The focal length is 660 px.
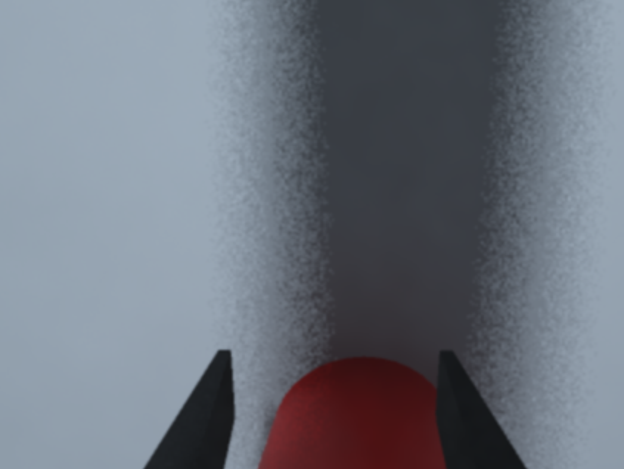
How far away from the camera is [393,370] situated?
0.214 meters

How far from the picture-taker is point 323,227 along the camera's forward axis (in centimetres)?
20.6

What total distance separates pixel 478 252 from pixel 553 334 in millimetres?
40

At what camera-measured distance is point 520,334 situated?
218mm

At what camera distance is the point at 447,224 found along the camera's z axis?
20.5 centimetres

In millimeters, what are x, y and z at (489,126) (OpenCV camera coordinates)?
(52, -32, 193)

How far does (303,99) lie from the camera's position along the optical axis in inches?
7.53

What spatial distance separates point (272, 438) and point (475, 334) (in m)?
0.075

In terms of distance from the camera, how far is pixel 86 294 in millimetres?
215

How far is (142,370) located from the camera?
0.741 feet

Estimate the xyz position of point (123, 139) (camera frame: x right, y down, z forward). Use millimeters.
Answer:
(-56, -28, 197)

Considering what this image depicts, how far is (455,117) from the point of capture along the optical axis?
0.192m

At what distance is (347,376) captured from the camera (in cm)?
20.9

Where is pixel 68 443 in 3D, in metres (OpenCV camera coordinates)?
(-0.086, 0.074, 0.237)
